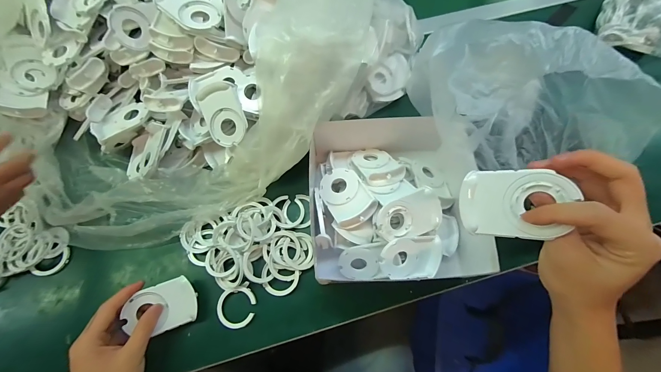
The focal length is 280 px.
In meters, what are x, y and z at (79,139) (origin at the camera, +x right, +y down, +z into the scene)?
(-0.399, -0.073, 0.445)

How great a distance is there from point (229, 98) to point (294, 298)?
11.21 inches

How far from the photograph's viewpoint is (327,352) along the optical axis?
1.792ft

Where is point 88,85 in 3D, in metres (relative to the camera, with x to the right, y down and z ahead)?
(-0.371, -0.155, 0.430)

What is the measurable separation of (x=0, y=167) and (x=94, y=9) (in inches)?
9.66

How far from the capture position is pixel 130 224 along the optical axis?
0.378 meters

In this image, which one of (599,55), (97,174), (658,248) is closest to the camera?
(658,248)

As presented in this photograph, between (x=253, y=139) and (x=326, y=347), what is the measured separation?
428 millimetres

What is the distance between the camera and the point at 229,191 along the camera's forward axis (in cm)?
39.9

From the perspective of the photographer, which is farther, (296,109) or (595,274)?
(296,109)

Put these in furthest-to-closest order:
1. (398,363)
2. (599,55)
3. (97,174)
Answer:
(398,363) → (97,174) → (599,55)

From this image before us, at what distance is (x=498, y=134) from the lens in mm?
382

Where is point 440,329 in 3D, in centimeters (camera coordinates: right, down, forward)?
(33.9, 44.3, 86.6)

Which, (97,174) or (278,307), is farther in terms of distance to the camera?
(97,174)

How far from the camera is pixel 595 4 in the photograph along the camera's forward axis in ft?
1.846

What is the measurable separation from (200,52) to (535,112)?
47.9cm

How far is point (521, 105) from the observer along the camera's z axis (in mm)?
407

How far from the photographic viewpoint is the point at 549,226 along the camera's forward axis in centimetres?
22.3

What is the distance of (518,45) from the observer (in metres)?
0.286

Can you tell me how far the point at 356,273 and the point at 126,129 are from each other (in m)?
0.389

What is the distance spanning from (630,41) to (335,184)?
0.619 m

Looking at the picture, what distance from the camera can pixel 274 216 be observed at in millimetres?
407

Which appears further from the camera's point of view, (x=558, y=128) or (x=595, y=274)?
(x=558, y=128)
